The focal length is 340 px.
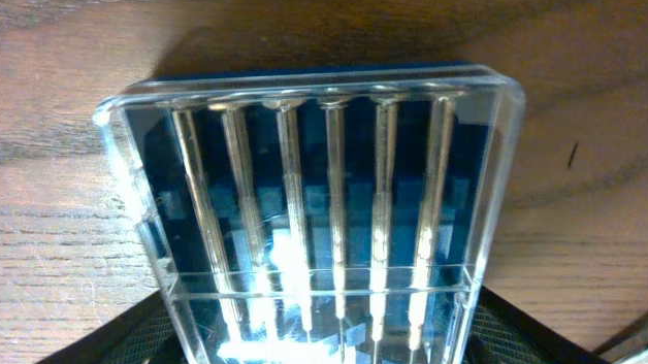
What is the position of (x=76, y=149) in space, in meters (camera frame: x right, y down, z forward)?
(-0.056, -0.008, 0.075)

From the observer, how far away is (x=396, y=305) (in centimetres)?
7.3

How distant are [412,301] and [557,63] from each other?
0.057 meters

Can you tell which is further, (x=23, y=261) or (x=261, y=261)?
(x=23, y=261)

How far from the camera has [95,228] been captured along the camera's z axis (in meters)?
0.086

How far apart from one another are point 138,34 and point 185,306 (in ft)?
0.186

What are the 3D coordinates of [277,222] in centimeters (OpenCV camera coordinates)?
(-0.9, 0.8, 6.6)

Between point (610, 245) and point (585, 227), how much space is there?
0.43 inches

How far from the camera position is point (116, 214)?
8.4 cm

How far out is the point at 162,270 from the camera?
6.9cm

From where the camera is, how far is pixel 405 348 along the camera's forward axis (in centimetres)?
7.9

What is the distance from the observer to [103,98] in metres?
0.069

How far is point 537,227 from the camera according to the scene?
0.282 ft

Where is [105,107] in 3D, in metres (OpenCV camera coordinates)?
(-0.046, -0.016, 0.070)

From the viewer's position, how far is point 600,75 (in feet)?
0.221

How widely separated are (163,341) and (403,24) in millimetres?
85

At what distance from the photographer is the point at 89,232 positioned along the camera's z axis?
87 mm

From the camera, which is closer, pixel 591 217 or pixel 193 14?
pixel 193 14

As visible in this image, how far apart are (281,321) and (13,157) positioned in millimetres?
72

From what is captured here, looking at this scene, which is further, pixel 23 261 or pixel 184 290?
pixel 23 261

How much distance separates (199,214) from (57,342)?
0.090 m
